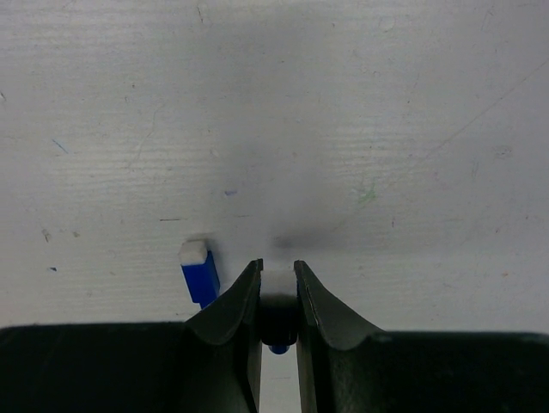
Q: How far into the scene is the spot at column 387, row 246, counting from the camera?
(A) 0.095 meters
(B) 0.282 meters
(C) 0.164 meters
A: C
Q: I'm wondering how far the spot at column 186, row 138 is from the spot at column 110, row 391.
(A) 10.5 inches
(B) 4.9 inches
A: B
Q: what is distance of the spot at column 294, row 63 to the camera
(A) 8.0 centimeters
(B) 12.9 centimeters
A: B
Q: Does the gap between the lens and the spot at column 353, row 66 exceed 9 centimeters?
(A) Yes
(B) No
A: A
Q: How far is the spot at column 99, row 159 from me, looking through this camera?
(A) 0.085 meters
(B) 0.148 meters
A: B
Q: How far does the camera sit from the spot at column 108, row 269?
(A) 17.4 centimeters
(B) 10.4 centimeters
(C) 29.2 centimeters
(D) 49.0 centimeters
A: A
